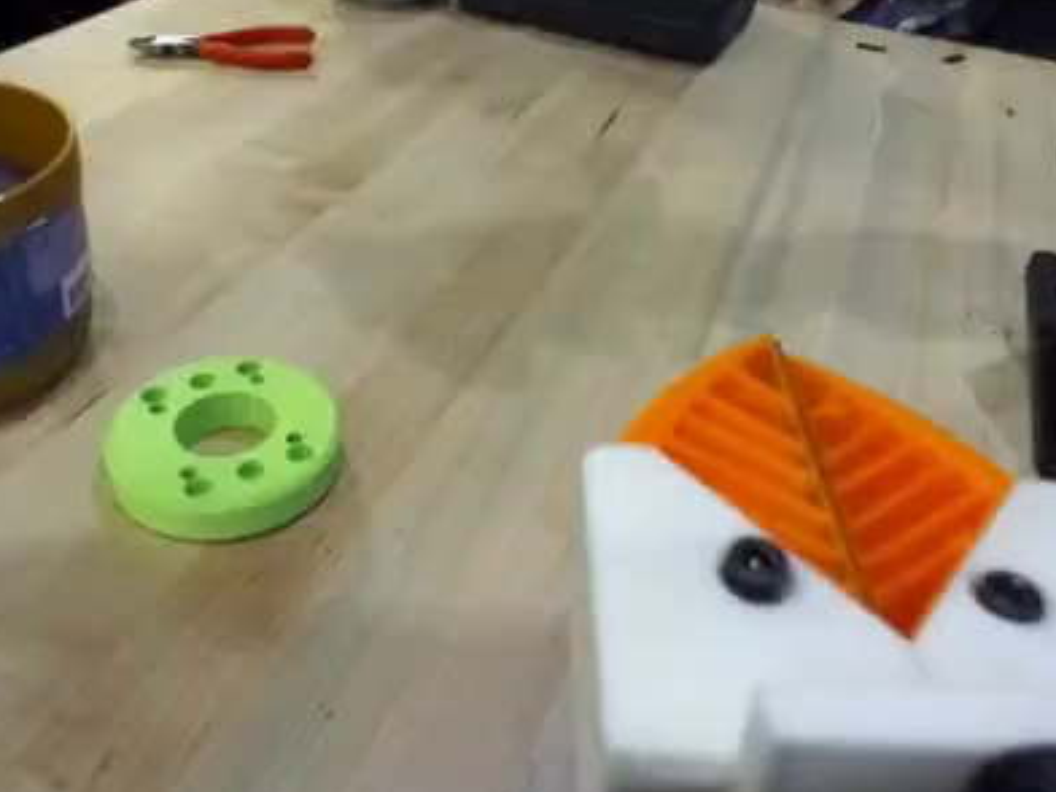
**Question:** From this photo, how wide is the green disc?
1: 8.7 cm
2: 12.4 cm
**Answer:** 1

